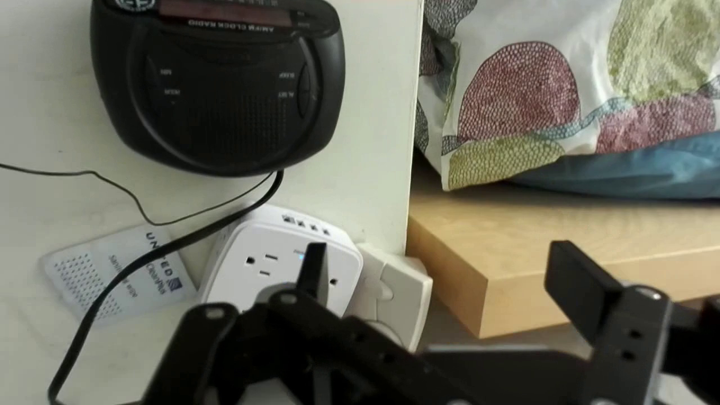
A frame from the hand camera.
### Work out how far the flat wipe packet at [101, 263] is from the white outlet block at [287, 248]. Roughly is fine. Answer in a sentence.
As the crow flies, the flat wipe packet at [101, 263] to the white outlet block at [287, 248] is 13 cm.

### Could you estimate how far the flat wipe packet at [101, 263] is from the camera? Roughly is fine. Answer in a sentence.
The distance from the camera to the flat wipe packet at [101, 263] is 28 cm.

### Measured from the camera, is the white outlet block at [287, 248] farther than pixel [167, 158]? Reply YES or NO.
YES

### Give me the direct distance from pixel [169, 259] to pixel [616, 353]. Roughly is fine. Tell me briefly.
distance from pixel [169, 259] to pixel [616, 353] is roughly 28 cm

### Estimate depth: pixel [11, 260]. Roughly is fine. Use a full sentence.
The distance between the camera and pixel [11, 260] comes out to 26 cm.

### In this photo, does pixel [597, 180] lie less than 90 cm from the point the shot was taken from? Reply YES or NO.
YES

